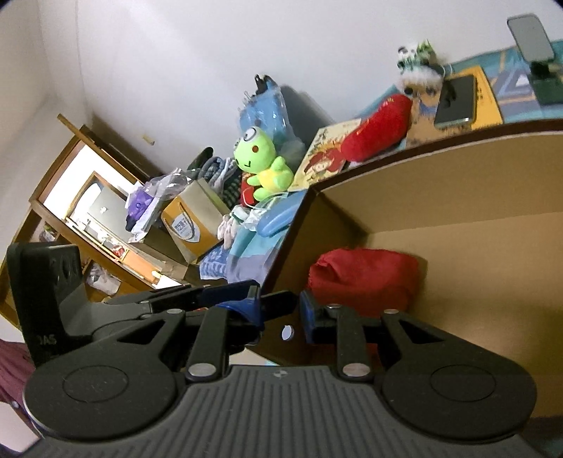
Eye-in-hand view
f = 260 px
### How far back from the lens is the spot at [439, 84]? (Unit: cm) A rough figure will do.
39 cm

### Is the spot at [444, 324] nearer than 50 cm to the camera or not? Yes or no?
yes

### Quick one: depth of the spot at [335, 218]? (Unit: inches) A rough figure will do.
13 in

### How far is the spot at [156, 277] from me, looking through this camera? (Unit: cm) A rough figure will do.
372 cm

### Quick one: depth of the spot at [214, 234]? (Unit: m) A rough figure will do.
0.76 m

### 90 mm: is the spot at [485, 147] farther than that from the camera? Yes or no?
yes

